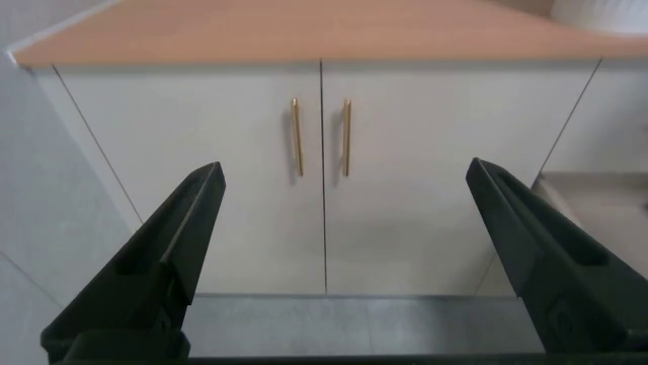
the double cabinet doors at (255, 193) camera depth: 0.64 m
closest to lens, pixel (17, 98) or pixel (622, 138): pixel (17, 98)
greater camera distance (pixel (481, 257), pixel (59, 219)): pixel (481, 257)
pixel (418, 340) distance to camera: 0.90 m
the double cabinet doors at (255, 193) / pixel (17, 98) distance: 0.38 m
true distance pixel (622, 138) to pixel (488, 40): 0.31 m
